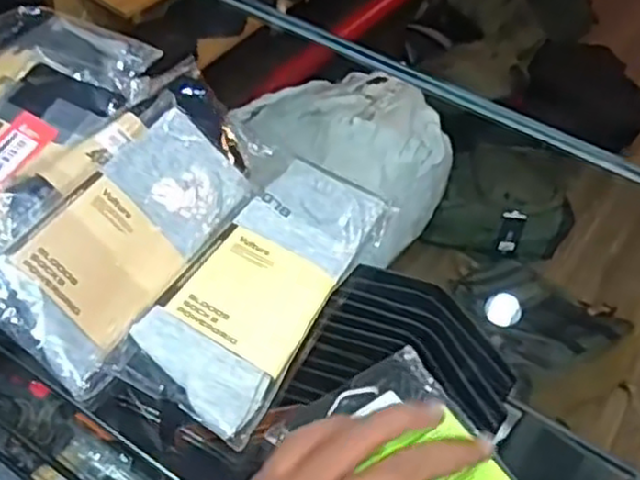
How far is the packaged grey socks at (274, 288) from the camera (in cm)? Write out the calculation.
Edge pixels: (327, 172), (176, 403)
Physical size: about 16.9 cm
Size in the image = sqrt((327 - 176)^2 + (403 - 172)^2) = 276 px
Focal length: about 700 px
Distance = focal length * physical size / size in the image = 700 * 16.9 / 276 = 42.9 cm
